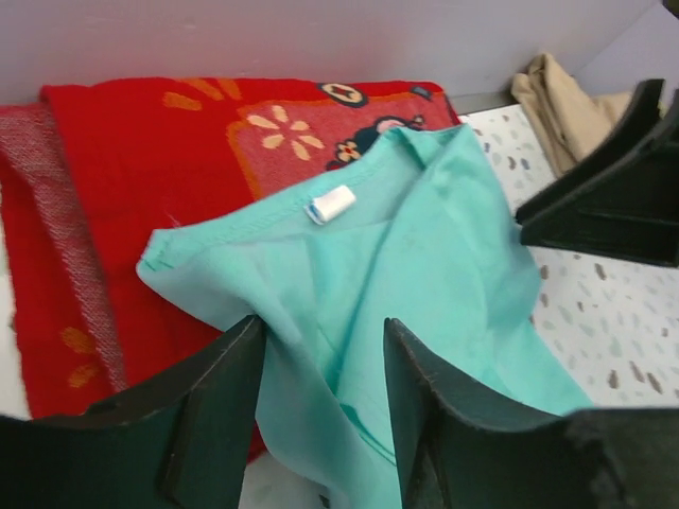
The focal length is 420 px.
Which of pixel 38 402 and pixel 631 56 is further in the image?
pixel 631 56

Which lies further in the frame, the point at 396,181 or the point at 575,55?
the point at 575,55

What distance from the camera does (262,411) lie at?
0.161m

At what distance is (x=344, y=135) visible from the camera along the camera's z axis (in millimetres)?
262

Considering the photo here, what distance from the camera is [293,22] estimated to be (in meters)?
0.243

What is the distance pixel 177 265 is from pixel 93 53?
0.381 ft

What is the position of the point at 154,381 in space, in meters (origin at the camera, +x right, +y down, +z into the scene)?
(-0.041, 0.026, 0.087)

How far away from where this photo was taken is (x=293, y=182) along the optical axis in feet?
0.713

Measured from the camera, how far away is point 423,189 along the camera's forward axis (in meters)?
0.241

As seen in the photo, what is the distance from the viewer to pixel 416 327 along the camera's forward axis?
21.9cm

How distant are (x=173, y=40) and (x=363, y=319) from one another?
0.563ft

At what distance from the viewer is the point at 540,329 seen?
1.109 ft

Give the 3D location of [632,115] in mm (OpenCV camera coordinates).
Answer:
(185, -92, 264)

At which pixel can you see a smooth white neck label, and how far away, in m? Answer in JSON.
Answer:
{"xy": [331, 205], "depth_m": 0.213}

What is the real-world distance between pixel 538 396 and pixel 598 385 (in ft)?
0.296

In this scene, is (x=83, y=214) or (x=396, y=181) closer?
(x=83, y=214)

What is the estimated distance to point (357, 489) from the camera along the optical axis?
0.158m

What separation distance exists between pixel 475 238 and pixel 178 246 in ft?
0.566

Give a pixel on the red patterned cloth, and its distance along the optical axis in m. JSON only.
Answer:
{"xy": [118, 191], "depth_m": 0.177}
